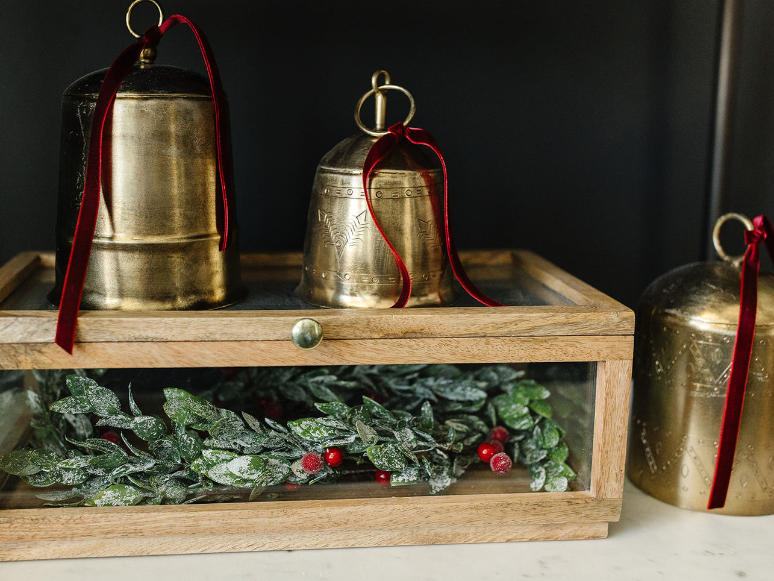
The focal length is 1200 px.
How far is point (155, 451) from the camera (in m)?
0.643
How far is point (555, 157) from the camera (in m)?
0.888
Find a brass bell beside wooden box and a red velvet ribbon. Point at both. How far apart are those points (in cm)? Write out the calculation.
Brass bell beside wooden box: at (151, 189), depth ≈ 63.3 cm
Red velvet ribbon: at (97, 164), depth ≈ 62.2 cm
Gap in the image plane ≈ 2.9 cm
Depth gap = 63.3 - 62.2 = 1.1 cm
Straight-line distance = √(gap in the image plane² + depth gap²) = √(2.9² + 1.1²) = 3.1 cm
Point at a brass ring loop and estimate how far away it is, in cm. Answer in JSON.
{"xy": [379, 90], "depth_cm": 66.7}
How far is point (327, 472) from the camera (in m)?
0.641
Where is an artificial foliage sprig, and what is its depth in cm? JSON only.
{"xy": [284, 453], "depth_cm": 64.4}
